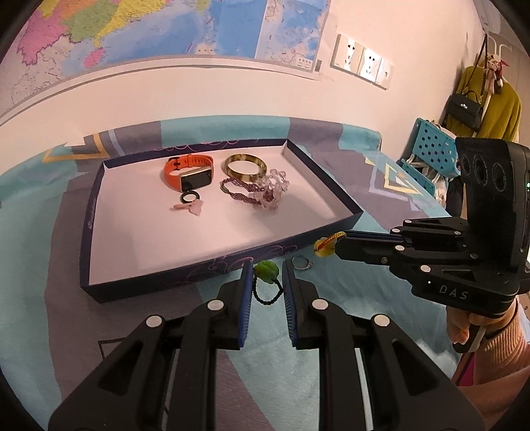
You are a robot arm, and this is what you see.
Horizontally in the photo, is the path from the blue perforated basket near <435, 147> to the green bead to the right or to the left?

left

If the green bead is your reference, is the blue perforated basket near <435, 147> up or down in this image?

up

Ignoring left and right, is the orange smartwatch up or down from the green bead in the picture?

up

